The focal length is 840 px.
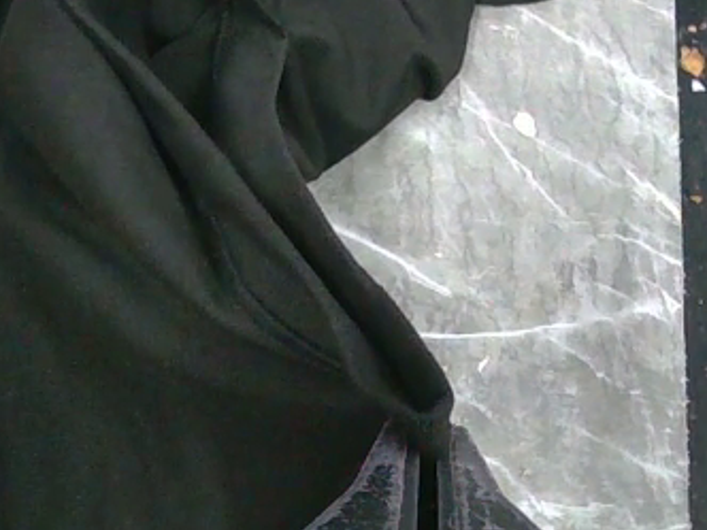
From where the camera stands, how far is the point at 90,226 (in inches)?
10.00

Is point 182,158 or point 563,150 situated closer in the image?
point 182,158

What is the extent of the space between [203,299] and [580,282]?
0.162 meters

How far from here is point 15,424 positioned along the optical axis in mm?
251

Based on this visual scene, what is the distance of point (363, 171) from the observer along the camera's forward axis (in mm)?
329

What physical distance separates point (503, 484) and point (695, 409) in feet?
0.331

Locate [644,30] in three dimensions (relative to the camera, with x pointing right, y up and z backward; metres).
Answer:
(0.130, 0.105, -0.370)

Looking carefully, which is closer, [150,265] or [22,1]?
[150,265]

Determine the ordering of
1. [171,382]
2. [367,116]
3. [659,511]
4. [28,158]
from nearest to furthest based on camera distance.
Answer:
[171,382] → [28,158] → [367,116] → [659,511]

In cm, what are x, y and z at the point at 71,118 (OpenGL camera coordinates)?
(-8.0, 4.2, -25.3)

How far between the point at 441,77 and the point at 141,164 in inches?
4.46

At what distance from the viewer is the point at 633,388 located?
32.7cm

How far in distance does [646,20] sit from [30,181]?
266 mm

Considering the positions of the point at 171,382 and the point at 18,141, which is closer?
the point at 171,382

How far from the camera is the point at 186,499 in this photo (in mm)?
245

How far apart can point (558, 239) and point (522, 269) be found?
2.1 centimetres

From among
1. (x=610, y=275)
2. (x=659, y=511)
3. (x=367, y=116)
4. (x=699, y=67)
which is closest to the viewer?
(x=367, y=116)

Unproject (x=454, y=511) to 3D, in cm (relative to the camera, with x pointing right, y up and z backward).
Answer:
(1.2, -3.0, -9.8)

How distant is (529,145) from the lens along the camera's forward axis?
13.59 inches

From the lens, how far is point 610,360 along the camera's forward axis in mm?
328

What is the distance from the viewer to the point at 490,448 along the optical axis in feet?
1.020

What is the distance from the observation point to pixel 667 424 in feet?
1.069
